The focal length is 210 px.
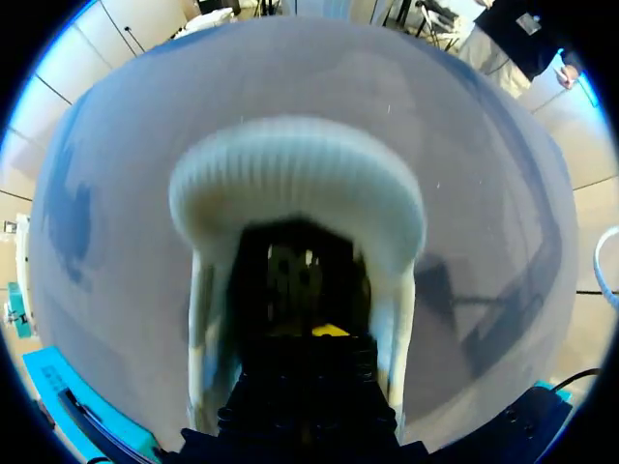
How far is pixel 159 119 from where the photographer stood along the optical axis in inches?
5.85

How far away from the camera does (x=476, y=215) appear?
144 mm

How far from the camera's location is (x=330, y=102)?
0.151m

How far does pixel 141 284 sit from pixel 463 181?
30.9 centimetres

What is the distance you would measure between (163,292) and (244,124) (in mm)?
155

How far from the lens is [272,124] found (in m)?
0.147

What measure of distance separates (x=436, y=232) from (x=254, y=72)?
0.230 metres

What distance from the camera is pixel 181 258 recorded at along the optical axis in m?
0.136

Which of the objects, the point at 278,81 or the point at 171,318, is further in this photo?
the point at 278,81

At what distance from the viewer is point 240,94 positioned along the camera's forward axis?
15.1 cm

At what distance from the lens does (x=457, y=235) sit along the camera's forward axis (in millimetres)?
142

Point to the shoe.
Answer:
(295, 185)

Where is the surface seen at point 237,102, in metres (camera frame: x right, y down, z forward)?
(-0.064, -0.122, 0.150)

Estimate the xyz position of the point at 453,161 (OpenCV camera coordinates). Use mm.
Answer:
(138, -71, 149)

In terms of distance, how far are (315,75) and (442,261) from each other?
205mm

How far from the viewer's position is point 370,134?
0.487 feet

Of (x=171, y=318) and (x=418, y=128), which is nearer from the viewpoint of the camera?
(x=171, y=318)
